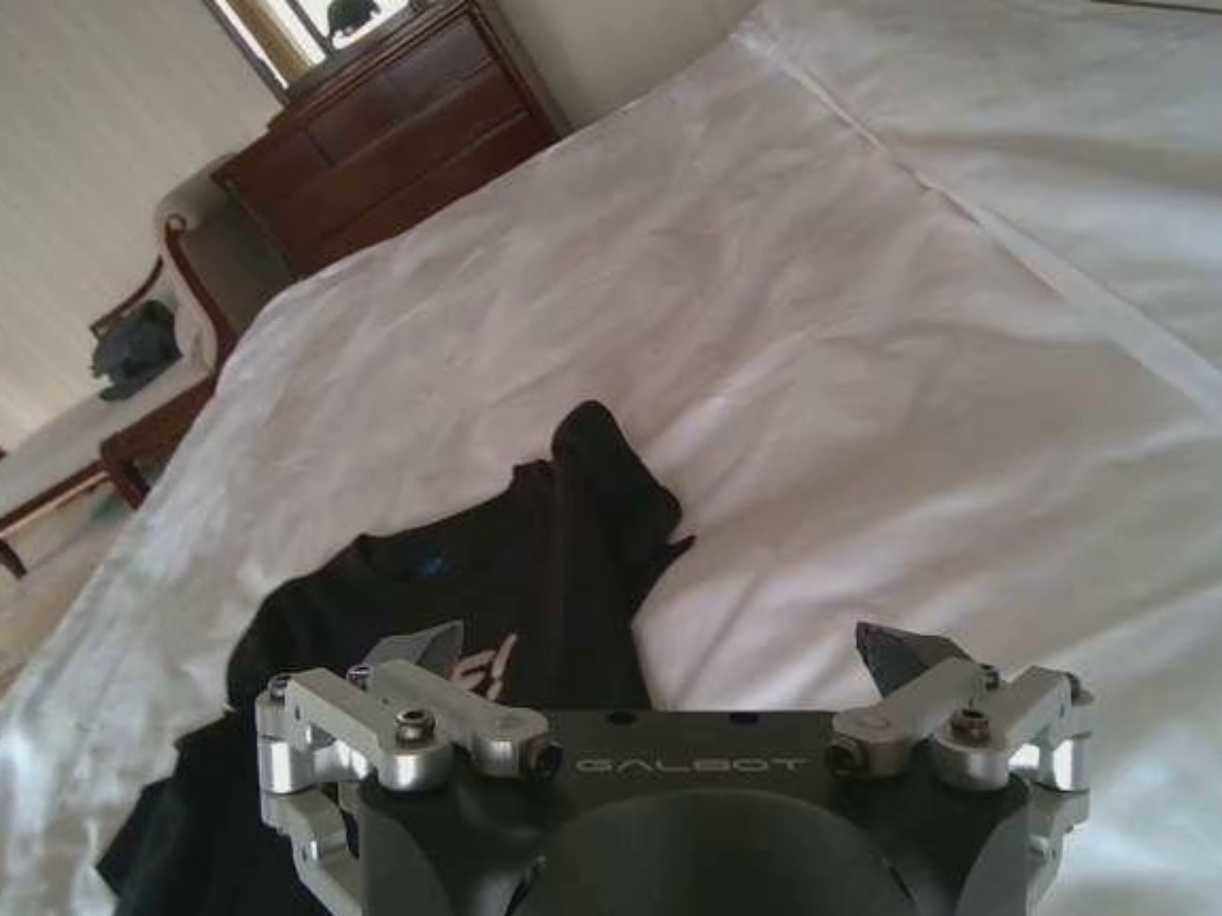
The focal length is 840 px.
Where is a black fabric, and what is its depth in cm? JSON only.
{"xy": [137, 347], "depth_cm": 331.3}
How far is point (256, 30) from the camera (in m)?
3.142
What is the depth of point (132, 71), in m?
3.233
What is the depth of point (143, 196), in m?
3.504
